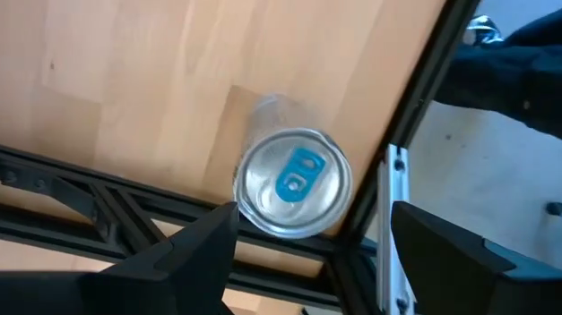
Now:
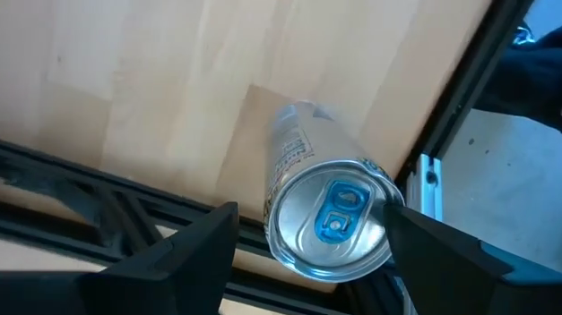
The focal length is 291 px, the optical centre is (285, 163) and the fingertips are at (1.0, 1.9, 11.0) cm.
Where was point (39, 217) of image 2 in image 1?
[36, 215]
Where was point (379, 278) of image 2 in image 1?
[356, 258]
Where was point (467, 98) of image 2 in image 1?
[427, 92]
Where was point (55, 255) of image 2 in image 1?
[55, 252]
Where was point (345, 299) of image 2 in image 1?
[328, 281]
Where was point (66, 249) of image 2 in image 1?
[65, 245]
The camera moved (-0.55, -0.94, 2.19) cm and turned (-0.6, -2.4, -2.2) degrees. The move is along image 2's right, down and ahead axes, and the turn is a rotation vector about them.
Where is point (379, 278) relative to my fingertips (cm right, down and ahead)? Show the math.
Match in image 1: (356, 258)
Lens distortion: small
Corrected for the turn = (356, 258) rotated by (0.6, 2.4, 2.2) degrees = (365, 259)
Parallax in y = 259 - 278 = -19 px
Pixels from centre = 259 - 163 = 96 px
Depth = (focal length * move down - pixels from centre * move ahead) / parallax = (291 * (-0.94) - 96 * 2.19) / (-19) = (-273.54 - 210.24) / (-19) = -483.78 / (-19) = 25.5 cm
Right of the camera: about 8.4 cm
Down from the camera: about 10.2 cm
From the fingertips = (right, down, depth) - fingertips = (8.4, 10.2, 25.5) - (1.0, 1.9, 11.0) = (7.4, 8.3, 14.5) cm
Between the fingers? no
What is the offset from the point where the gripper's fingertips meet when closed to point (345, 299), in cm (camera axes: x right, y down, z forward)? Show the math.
Match in image 1: (328, 281)
Lens distortion: small
Corrected for the turn = (328, 281) rotated by (0.6, 2.4, 2.2) degrees = (336, 280)
Parallax in y = 280 - 299 = -19 px
Pixels from centre = 280 - 163 = 117 px
Depth = (focal length * move down - pixels from centre * move ahead) / parallax = (291 * (-0.94) - 117 * 2.19) / (-19) = (-273.54 - 256.23) / (-19) = -529.77 / (-19) = 27.9 cm
Right of the camera: about 5.8 cm
Down from the camera: about 13.2 cm
From the fingertips = (right, down, depth) - fingertips = (5.8, 13.2, 27.9) - (1.0, 1.9, 11.0) = (4.8, 11.3, 16.9) cm
Between the fingers? no
